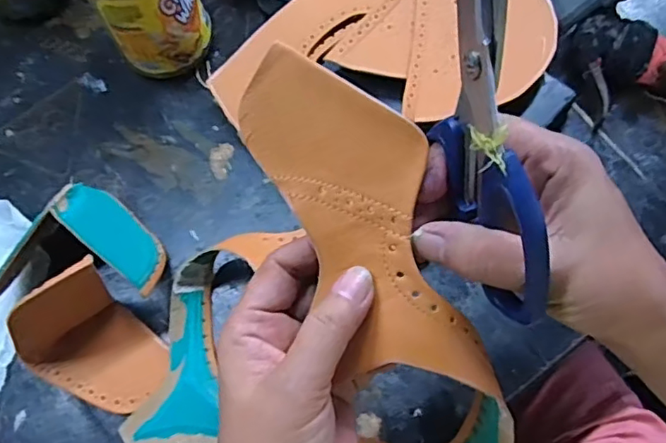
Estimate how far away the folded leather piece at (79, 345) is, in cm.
37.3
